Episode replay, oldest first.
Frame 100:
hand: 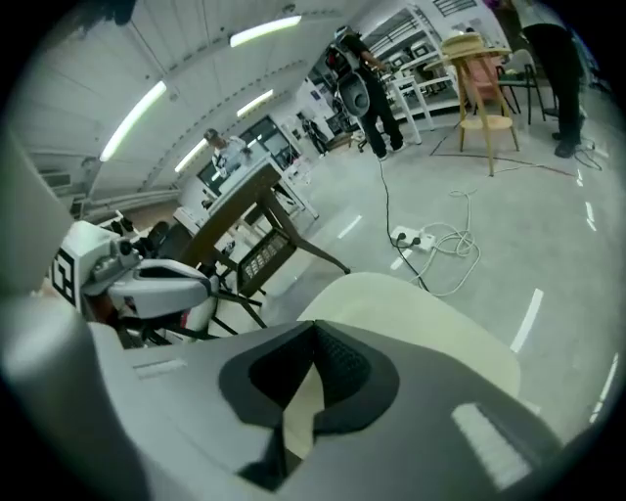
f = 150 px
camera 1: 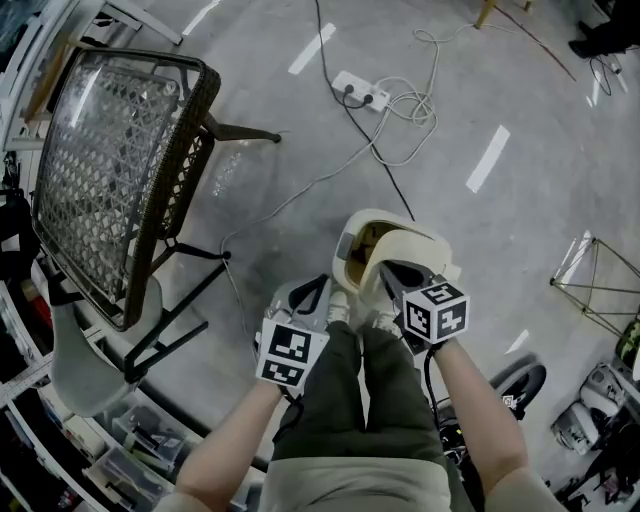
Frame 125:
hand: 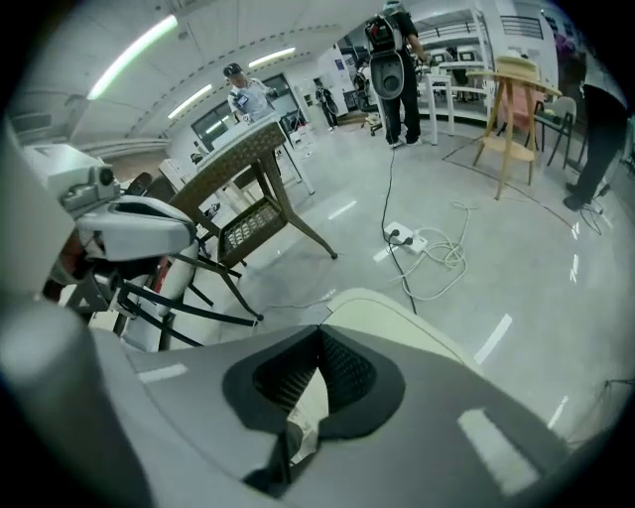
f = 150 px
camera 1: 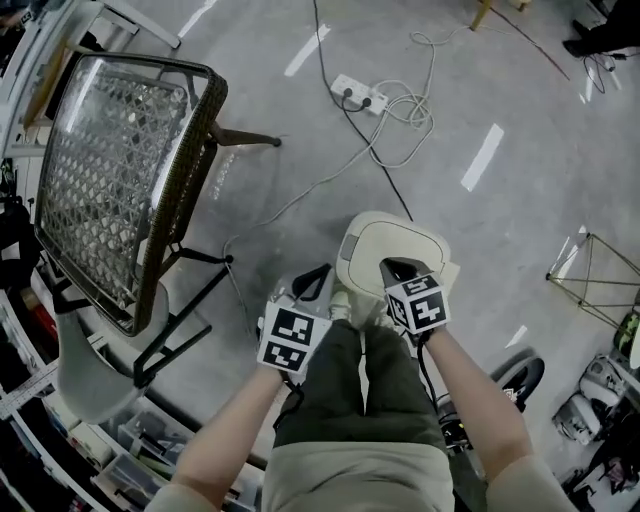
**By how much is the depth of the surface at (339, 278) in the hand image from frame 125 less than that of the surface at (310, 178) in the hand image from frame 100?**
229 centimeters.

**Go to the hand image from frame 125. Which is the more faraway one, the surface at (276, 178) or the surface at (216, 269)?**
The surface at (216, 269).

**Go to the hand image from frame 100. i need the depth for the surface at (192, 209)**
400 centimeters.

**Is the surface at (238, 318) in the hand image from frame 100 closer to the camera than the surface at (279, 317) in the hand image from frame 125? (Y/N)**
N.

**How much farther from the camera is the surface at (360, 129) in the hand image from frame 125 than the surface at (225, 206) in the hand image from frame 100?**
221 centimeters.

